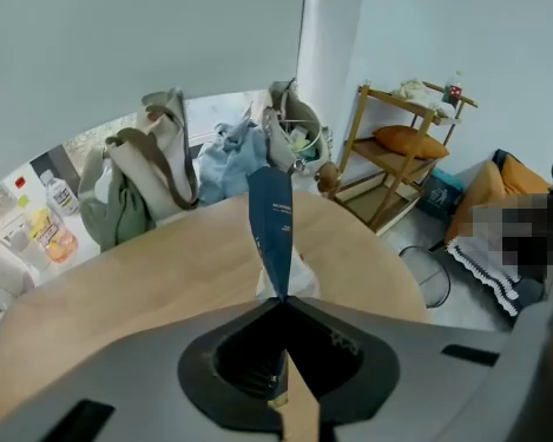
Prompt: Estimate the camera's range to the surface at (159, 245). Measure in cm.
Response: 30.9 centimetres.

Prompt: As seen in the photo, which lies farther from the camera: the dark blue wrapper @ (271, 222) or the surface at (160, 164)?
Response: The surface at (160, 164).

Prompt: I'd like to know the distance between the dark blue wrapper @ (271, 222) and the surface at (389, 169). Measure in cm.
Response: 59.7 centimetres.

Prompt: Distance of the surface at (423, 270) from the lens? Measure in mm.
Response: 586 millimetres.

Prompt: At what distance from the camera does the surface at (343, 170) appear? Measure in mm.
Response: 711 millimetres.

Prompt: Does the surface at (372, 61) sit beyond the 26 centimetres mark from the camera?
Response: Yes.

